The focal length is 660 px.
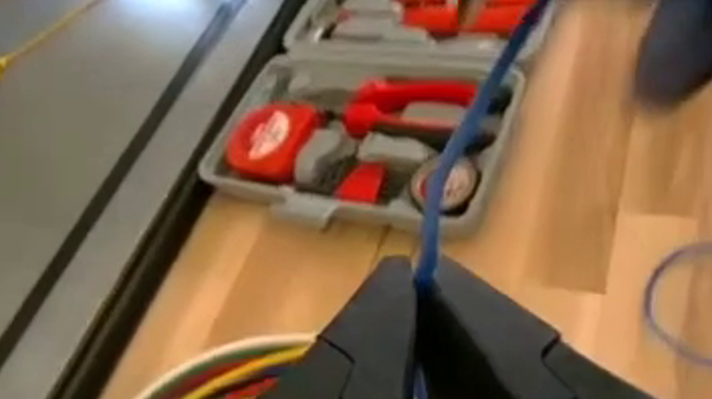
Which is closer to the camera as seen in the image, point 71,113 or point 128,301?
point 128,301

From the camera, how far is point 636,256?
1.101 feet

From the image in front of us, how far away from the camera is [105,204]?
1.78 metres

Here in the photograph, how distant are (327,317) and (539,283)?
119 millimetres

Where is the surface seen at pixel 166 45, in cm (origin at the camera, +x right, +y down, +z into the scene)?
(-64.3, -52.4, 218.7)

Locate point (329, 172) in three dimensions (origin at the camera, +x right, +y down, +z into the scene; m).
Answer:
(-0.017, -0.018, 0.422)

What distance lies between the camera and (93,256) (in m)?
1.67

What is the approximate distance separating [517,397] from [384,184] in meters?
0.34

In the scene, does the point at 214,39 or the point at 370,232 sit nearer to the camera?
the point at 370,232

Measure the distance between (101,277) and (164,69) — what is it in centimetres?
78.5

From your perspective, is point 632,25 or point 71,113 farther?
point 71,113

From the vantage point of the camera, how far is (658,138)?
0.37 m

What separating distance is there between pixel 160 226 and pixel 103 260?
4.329 ft

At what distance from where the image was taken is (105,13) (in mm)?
2473

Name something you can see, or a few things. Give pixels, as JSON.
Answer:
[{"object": "wire", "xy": [430, 238]}]

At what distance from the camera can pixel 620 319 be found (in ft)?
1.05

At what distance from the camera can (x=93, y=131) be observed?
6.623ft

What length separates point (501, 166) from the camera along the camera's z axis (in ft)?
1.29
